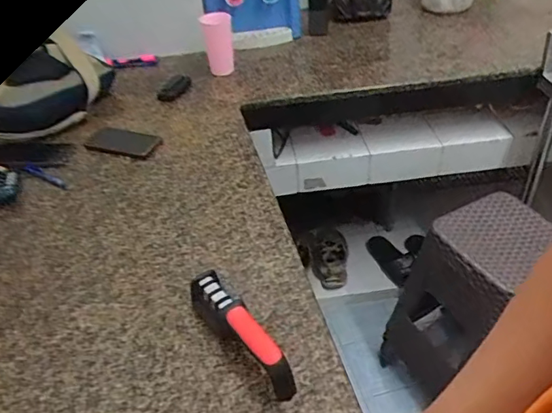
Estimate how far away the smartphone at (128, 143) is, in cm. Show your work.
Edges: (89, 136), (156, 148)
Actual size across the view: about 15.0 cm
Apparent size = sqrt((156 - 89)^2 + (148 - 136)^2) = 68 px
Focal length: about 510 px
Distance = focal length * actual size / apparent size = 510 * 15.0 / 68 = 112.5 cm
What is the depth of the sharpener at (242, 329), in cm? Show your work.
Edges: (192, 279), (296, 392)
Actual size across the view: about 20.5 cm
Apparent size = sqrt((296 - 192)^2 + (392 - 279)^2) = 154 px
Distance = focal length * actual size / apparent size = 510 * 20.5 / 154 = 67.9 cm
